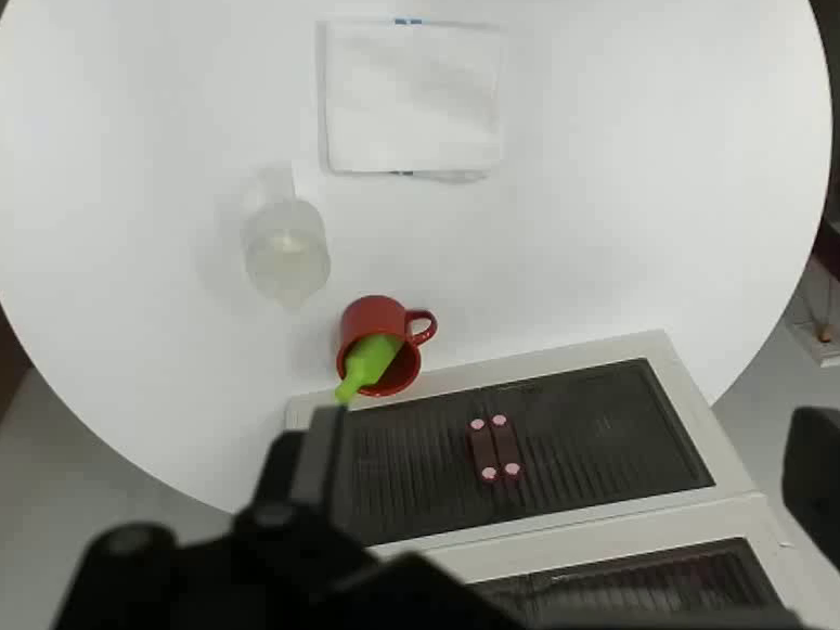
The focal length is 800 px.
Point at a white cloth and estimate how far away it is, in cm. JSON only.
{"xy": [410, 72], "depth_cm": 78.2}
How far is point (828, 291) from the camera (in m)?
1.505
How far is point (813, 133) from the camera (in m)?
0.854
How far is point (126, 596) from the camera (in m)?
0.098
